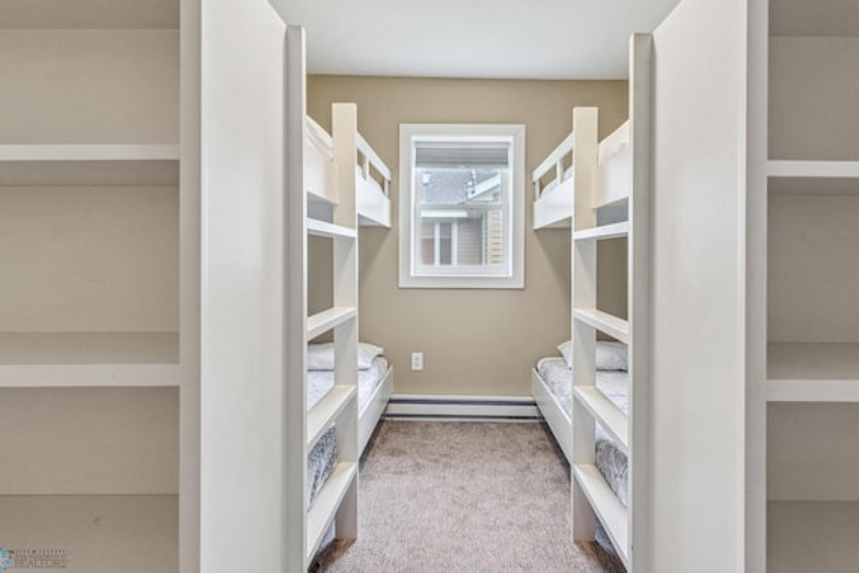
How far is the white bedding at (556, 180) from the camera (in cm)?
275.8
